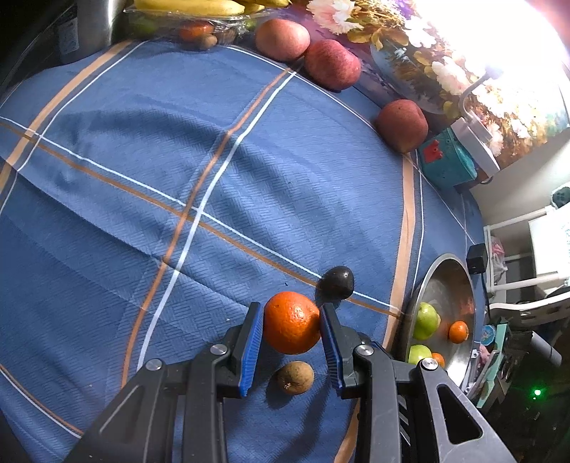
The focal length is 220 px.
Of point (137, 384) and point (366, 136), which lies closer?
point (137, 384)

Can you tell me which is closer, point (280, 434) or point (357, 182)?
point (280, 434)

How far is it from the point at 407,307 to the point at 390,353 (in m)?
0.055

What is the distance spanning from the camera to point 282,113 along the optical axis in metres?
0.190

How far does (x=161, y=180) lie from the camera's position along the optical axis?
5.22 inches

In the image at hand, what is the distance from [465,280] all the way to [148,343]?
39.9 centimetres

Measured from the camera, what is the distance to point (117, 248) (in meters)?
0.113

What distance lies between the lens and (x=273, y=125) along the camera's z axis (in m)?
0.182

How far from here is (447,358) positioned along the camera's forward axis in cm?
25.4

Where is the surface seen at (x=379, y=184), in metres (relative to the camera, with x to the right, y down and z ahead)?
(0.104, -0.075, 0.226)

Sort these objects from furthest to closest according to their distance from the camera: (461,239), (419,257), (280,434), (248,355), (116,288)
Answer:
(461,239), (419,257), (280,434), (116,288), (248,355)

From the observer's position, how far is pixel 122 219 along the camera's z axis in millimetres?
116

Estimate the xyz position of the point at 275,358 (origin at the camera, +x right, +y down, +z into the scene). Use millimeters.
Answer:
(-9, 80, 147)

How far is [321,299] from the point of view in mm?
172

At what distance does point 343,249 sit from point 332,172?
7.6 cm

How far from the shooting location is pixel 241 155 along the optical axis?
15.9 centimetres

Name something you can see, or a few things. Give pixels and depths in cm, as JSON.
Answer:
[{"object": "small brown fruit", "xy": [295, 377], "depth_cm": 13.1}]
